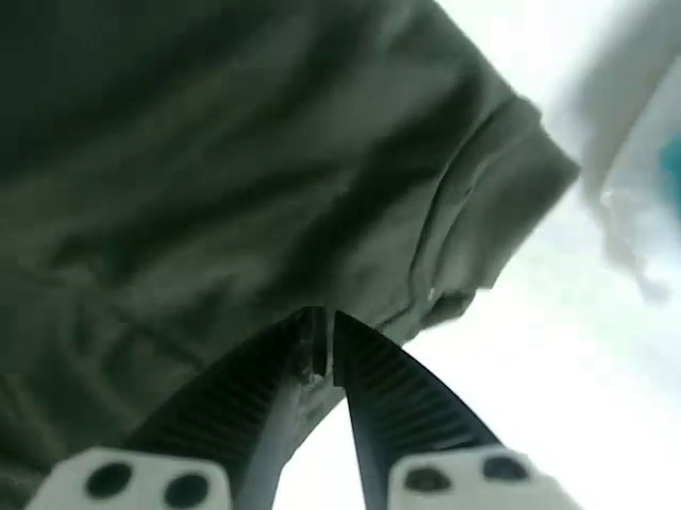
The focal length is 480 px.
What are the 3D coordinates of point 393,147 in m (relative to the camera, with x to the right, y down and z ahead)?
(0.012, -0.032, 0.141)

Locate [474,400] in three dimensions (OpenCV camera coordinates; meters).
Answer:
(0.043, 0.052, 0.171)

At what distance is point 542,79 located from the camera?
5.93 inches

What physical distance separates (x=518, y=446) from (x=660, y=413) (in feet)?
0.19

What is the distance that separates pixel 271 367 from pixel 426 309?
62mm

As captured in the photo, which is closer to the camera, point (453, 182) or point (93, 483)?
point (93, 483)

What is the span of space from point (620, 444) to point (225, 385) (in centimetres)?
16.1

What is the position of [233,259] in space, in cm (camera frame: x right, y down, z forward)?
(-3.5, 0.1, 14.2)

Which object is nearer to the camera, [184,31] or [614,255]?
[184,31]

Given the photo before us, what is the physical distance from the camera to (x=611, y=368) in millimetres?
176

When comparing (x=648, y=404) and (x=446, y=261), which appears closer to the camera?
(x=446, y=261)

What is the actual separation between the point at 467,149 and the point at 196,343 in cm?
9.9

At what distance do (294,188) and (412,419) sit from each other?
7.6 centimetres

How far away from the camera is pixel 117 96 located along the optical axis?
0.426 ft

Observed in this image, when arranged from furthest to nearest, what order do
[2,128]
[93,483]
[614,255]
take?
[614,255] > [2,128] > [93,483]

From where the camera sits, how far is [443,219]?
0.14m

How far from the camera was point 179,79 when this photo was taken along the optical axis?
130mm

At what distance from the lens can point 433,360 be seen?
0.17m

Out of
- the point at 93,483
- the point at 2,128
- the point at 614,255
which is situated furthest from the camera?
the point at 614,255

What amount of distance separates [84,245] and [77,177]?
19 millimetres

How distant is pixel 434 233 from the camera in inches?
5.63

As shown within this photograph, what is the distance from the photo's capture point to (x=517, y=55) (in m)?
0.15

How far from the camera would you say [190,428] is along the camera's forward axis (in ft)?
0.29
